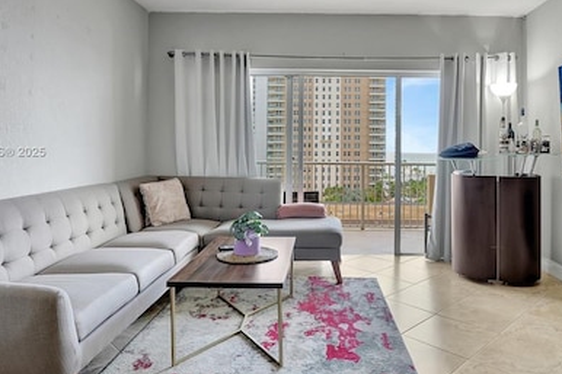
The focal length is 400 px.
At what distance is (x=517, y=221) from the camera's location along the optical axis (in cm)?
327

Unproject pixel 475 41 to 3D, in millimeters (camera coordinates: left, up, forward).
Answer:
(-2098, 1572, 3980)

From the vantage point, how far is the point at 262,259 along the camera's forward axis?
251 cm

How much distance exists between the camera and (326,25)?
4120 mm

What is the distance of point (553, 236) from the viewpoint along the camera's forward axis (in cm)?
353

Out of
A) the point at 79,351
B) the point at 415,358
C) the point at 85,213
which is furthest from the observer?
the point at 85,213

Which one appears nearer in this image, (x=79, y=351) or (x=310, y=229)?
(x=79, y=351)

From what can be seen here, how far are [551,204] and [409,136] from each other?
1529 mm

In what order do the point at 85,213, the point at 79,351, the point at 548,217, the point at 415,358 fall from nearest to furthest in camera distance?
the point at 79,351 → the point at 415,358 → the point at 85,213 → the point at 548,217

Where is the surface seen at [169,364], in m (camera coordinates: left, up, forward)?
(0.57, -0.93, 2.30)

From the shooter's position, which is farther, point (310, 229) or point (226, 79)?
point (226, 79)

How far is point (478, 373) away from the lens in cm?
206

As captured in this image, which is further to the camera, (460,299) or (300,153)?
(300,153)

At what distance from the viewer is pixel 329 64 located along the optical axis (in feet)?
13.6

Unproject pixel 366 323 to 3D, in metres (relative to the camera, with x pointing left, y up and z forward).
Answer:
(-0.58, -0.89, 2.68)

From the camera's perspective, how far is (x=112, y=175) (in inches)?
148

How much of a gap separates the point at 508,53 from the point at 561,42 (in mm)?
664

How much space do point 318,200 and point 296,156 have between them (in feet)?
1.76

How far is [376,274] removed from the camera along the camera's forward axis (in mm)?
3738

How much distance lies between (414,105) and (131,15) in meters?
3.04

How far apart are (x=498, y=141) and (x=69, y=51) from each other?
3980mm

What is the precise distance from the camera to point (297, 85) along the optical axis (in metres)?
4.29

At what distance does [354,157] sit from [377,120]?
0.78 metres
